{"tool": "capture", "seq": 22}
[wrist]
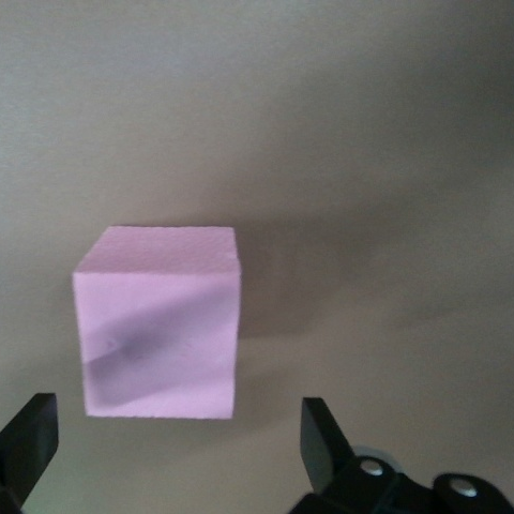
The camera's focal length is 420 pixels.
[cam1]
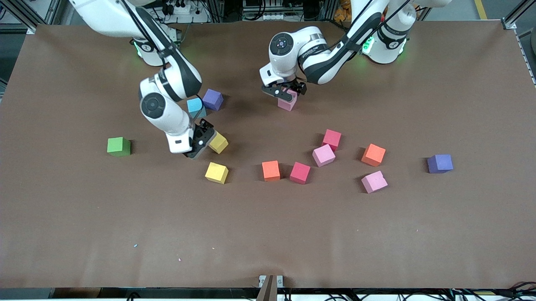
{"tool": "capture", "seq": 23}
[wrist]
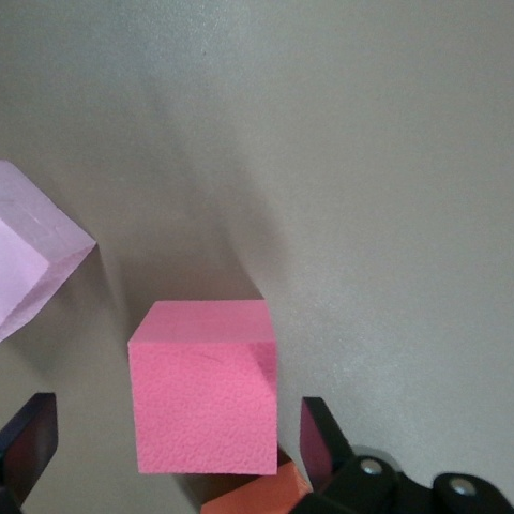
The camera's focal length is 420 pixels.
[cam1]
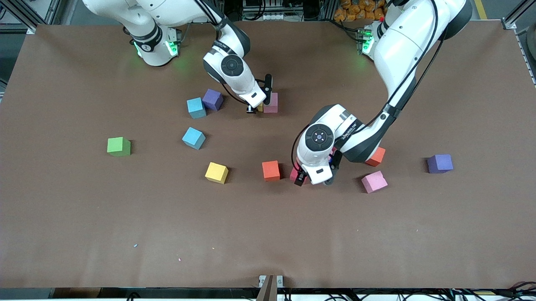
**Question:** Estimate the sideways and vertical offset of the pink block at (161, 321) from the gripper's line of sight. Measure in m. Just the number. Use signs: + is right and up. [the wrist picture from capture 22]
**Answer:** (-0.006, 0.042)

